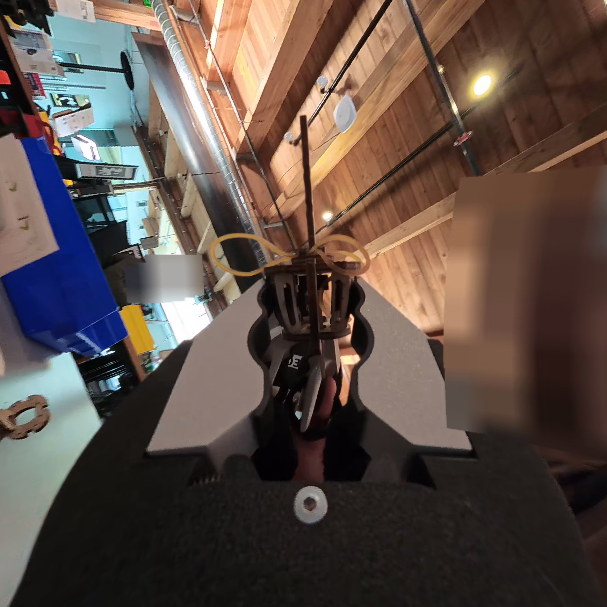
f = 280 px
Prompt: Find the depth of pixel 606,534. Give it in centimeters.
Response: 19.3 centimeters.

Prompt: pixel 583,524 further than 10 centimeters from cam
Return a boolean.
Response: True

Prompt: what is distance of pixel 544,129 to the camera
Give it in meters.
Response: 1.915 meters.

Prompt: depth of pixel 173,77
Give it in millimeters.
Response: 4821 millimeters.

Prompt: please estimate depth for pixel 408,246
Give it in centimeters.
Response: 307.0 centimeters.

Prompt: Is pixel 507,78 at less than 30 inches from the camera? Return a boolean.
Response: False

